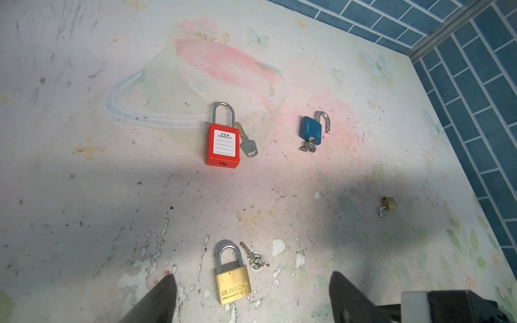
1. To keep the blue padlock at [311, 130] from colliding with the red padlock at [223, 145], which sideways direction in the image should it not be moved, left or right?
left
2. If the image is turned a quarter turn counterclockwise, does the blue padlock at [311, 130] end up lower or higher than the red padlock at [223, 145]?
higher
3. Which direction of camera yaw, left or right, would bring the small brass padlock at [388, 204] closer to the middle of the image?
right
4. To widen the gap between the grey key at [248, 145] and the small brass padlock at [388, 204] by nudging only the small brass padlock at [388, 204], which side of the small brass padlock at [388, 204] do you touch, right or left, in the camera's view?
left
